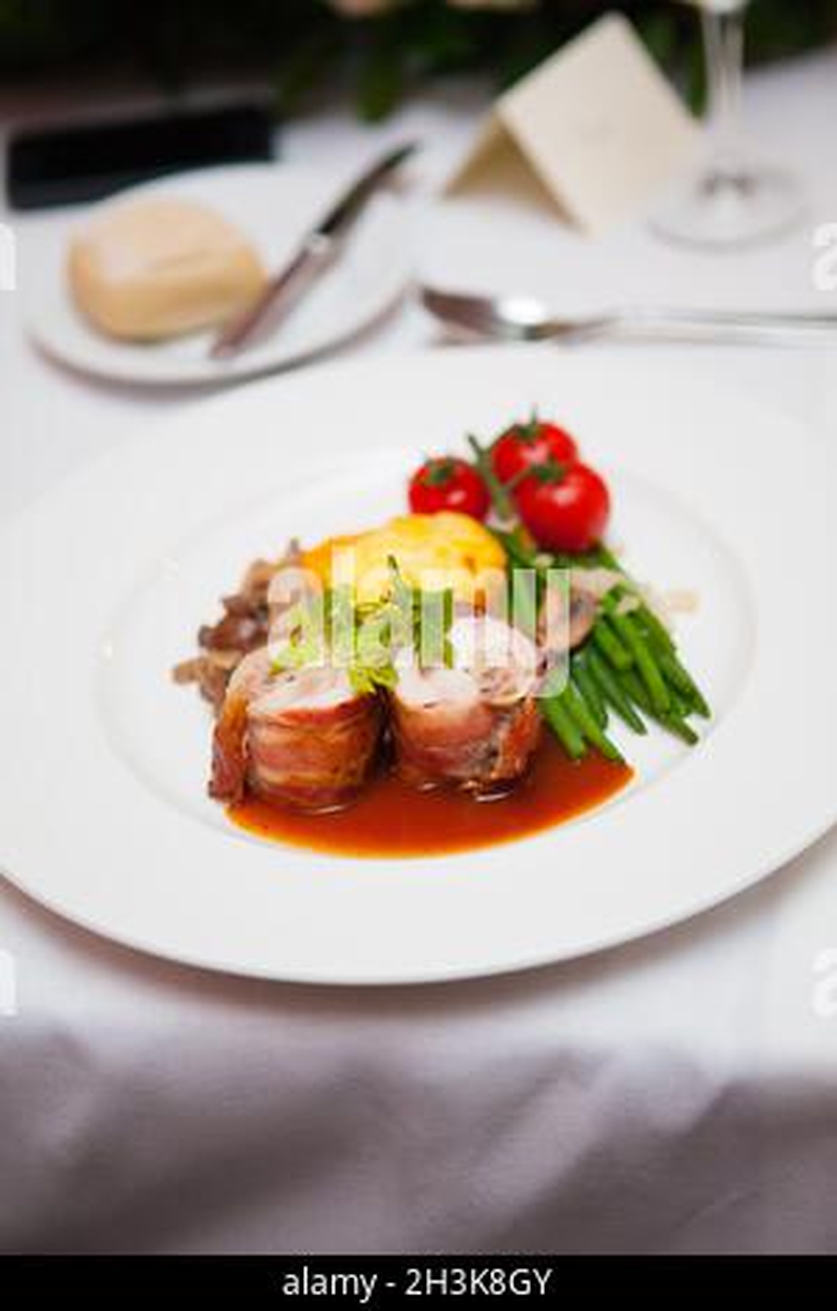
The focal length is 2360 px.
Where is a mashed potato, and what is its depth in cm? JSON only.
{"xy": [414, 556], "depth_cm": 82.0}
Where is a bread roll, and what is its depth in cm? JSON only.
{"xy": [163, 269], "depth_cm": 98.8}
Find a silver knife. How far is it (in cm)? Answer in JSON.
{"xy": [305, 260], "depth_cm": 101.8}
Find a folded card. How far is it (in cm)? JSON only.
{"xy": [590, 129], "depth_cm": 104.9}
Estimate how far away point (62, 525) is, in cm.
87.2
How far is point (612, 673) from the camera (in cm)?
79.9
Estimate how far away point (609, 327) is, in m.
0.973
